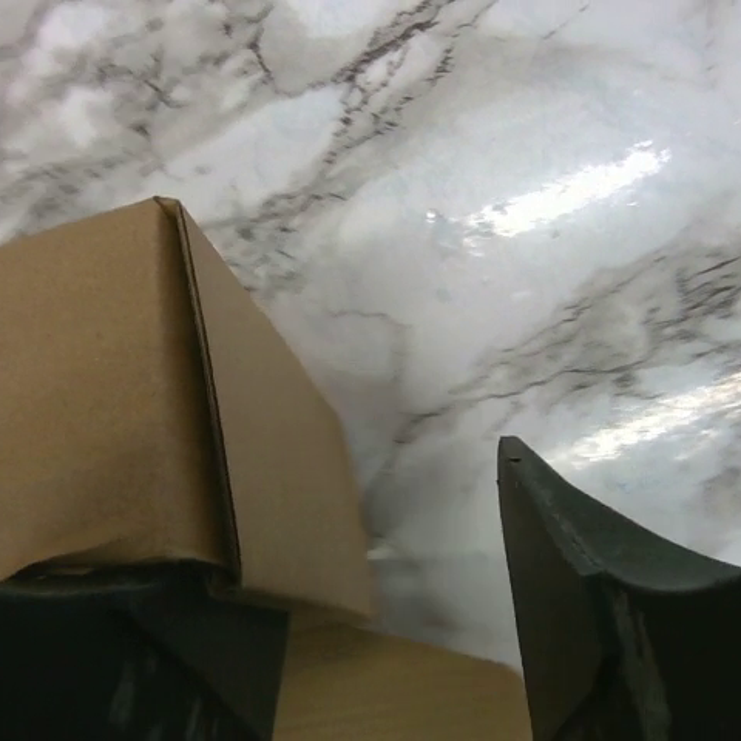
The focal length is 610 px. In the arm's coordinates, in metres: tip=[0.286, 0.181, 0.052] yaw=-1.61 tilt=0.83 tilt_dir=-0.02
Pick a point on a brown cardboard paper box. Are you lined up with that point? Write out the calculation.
Brown cardboard paper box: pixel (125, 417)
Going straight down, the gripper lands at: (410, 431)
Offset right in the image ≈ -0.034 m
Offset up in the image ≈ 0.018 m
Image right, in the arm's axes = (cos(yaw), sin(yaw)) = (cos(-1.61), sin(-1.61)) = (-0.039, -0.999)
Image up, in the arm's axes = (-sin(yaw), cos(yaw)) = (0.999, -0.039)
Move = offset right × image right + offset up × image up = -0.034 × (-0.039, -0.999) + 0.018 × (0.999, -0.039) = (0.019, 0.033) m
Target = tip + move = (0.286, 0.181) + (0.019, 0.033) = (0.305, 0.214) m
Length of the move = √(0.019² + 0.033²) = 0.038 m
Lined up (within 0.02 m)? 0.038 ≥ 0.02, so no
